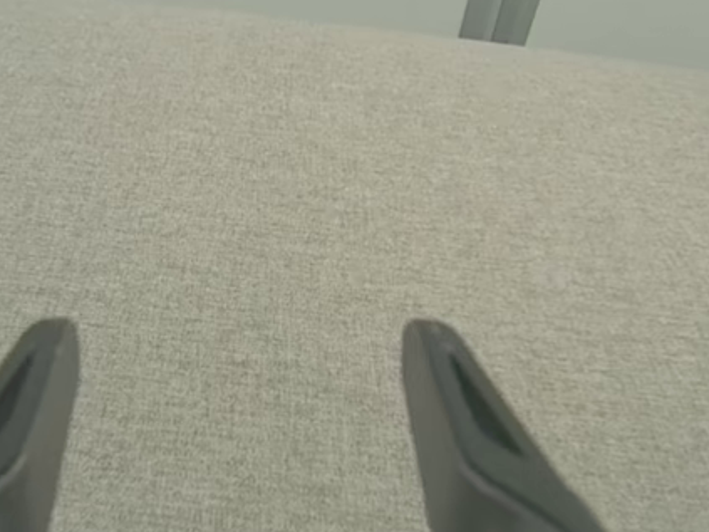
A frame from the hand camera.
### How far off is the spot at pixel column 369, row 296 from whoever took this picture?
Close to 25.5cm.

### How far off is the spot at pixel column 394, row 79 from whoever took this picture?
Close to 39.0cm.

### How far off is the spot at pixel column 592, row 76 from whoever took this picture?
Close to 43.8cm.

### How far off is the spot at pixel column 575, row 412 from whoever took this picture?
Close to 23.3cm.

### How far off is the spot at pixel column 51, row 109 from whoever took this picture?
Close to 31.4cm.

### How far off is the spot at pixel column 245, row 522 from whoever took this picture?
Close to 18.8cm.

